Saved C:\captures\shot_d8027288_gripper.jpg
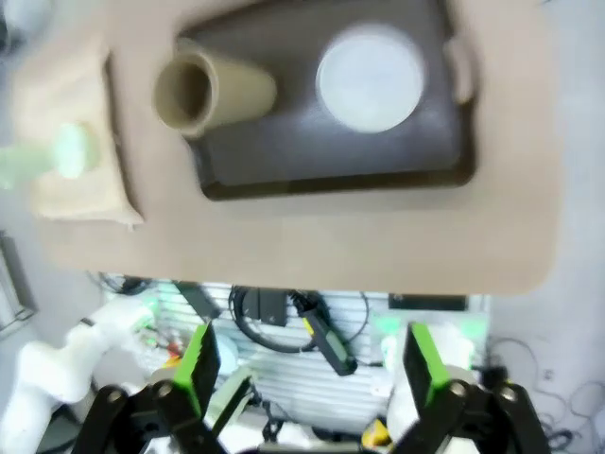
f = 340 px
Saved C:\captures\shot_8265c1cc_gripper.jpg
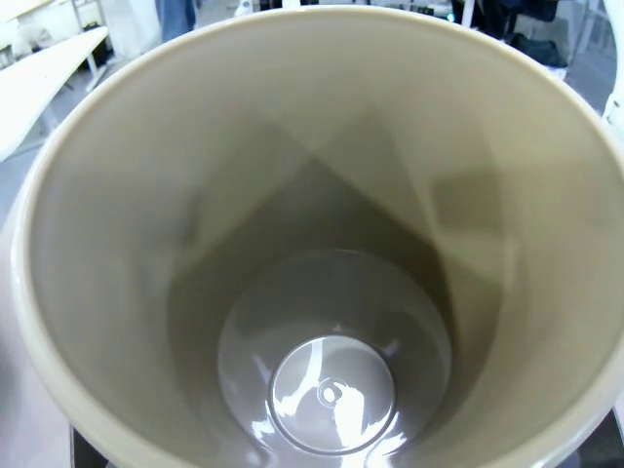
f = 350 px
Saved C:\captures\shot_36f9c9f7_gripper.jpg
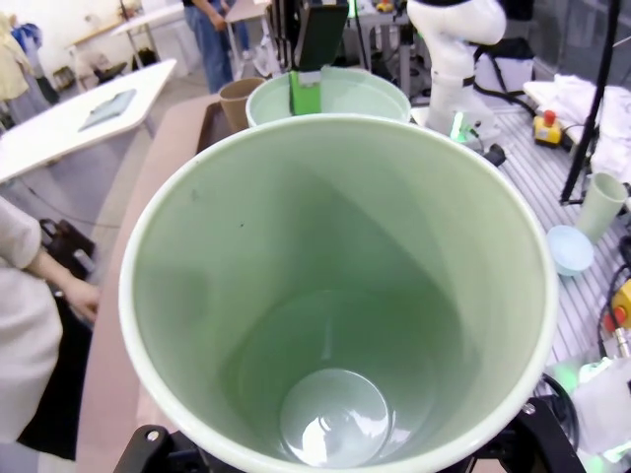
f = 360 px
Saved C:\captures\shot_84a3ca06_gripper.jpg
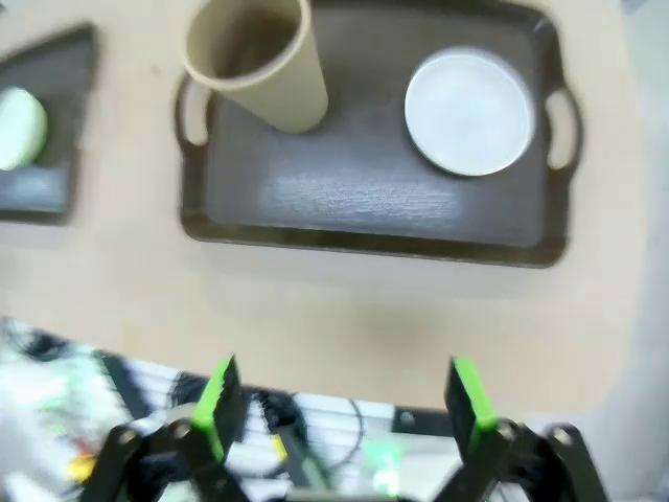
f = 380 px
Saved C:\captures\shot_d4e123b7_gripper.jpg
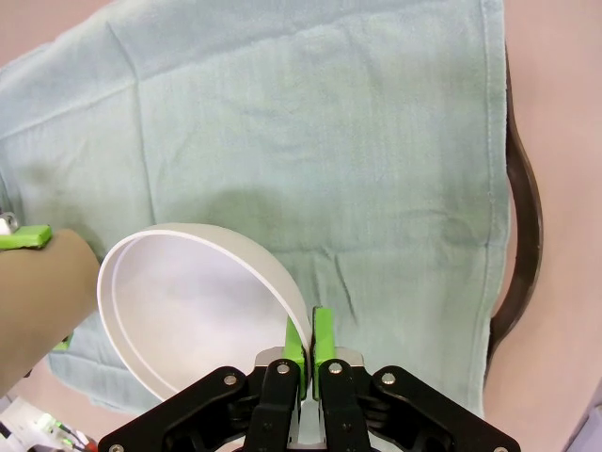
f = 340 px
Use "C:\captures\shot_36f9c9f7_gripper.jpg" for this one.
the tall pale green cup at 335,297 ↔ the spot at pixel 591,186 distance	675 mm.
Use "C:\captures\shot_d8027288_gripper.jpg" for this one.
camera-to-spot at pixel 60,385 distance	574 mm.
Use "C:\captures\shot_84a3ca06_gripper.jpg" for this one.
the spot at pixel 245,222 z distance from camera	385 mm.
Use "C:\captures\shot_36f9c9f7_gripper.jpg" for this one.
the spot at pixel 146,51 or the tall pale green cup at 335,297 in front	The tall pale green cup at 335,297.
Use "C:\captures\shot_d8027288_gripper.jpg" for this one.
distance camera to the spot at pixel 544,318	1021 mm.
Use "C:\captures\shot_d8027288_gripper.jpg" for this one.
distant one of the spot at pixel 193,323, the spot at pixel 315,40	The spot at pixel 193,323.
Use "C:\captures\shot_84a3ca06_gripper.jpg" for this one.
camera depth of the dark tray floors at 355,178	368 mm.
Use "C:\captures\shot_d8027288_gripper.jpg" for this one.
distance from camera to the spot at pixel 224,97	306 mm.
